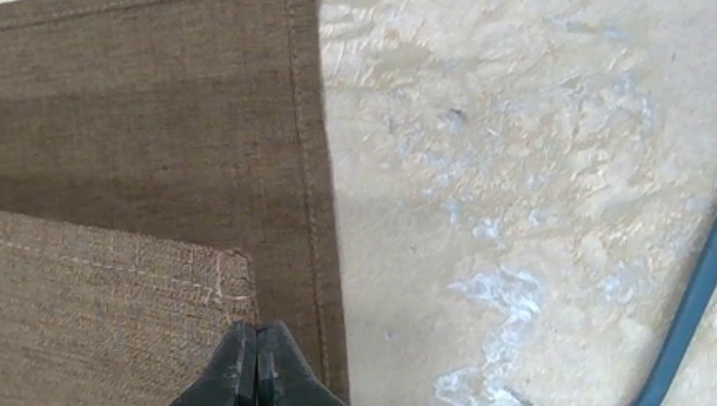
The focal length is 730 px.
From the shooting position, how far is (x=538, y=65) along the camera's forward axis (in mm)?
263

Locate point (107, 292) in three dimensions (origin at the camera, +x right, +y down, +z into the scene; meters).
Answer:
(-0.090, 0.032, 0.249)

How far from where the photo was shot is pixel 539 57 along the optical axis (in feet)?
0.862

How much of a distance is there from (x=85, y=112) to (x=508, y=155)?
0.156 m

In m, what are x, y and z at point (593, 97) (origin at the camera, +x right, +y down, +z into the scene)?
(0.079, -0.035, 0.262)

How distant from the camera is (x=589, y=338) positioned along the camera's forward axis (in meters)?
0.264

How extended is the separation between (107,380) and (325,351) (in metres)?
0.081

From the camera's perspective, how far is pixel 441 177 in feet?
0.867

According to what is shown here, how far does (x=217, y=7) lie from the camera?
26.5 centimetres

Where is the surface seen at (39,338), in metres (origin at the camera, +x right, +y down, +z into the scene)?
(-0.119, 0.050, 0.254)

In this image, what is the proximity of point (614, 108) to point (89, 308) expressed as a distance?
197 millimetres

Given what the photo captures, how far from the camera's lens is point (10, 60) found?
0.268m

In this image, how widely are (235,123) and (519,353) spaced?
0.132 m

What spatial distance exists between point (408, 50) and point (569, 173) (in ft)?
0.232

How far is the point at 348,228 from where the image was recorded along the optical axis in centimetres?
26.6

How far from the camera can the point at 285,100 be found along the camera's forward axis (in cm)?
26.5

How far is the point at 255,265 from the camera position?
0.875 ft

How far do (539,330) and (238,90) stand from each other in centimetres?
13.9
